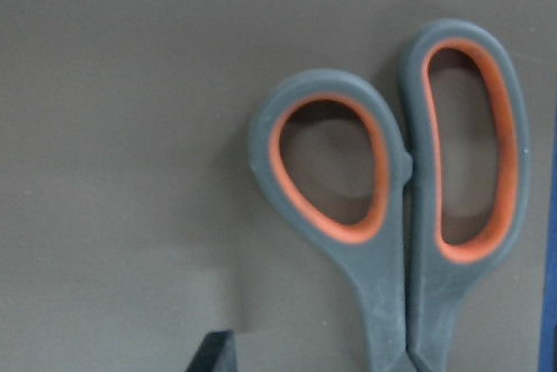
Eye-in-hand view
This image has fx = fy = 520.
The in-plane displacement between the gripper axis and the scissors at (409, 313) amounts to 0.5 centimeters to the right and 0.9 centimeters up.
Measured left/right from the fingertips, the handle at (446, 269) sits 1.7 centimeters to the right.
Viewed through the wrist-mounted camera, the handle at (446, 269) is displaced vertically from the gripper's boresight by 2.2 centimeters up.
